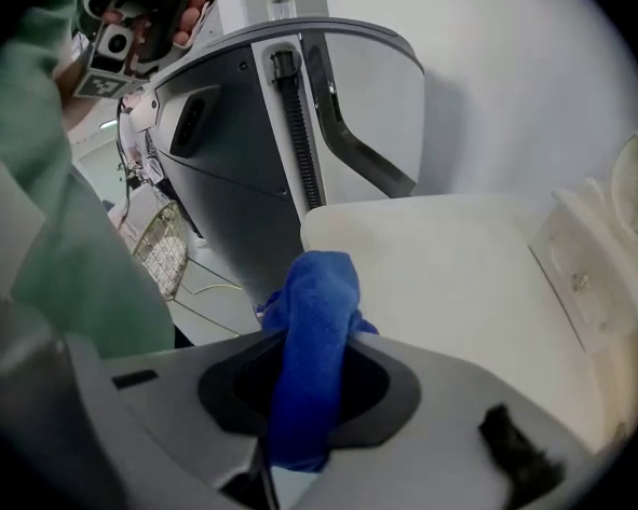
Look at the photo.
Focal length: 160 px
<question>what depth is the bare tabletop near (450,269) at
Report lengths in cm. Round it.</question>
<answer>14</answer>
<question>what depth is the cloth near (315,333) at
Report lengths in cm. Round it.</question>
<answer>8</answer>
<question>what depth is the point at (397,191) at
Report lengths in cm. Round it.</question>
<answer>36</answer>
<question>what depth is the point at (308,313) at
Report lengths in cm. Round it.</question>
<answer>8</answer>
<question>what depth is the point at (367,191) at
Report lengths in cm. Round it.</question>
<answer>34</answer>
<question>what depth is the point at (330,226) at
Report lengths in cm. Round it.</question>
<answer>20</answer>
